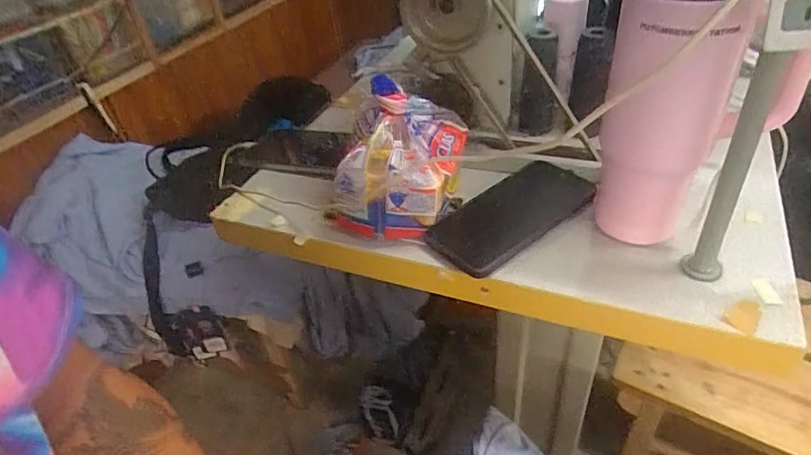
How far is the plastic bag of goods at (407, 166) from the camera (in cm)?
48.3
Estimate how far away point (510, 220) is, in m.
0.480
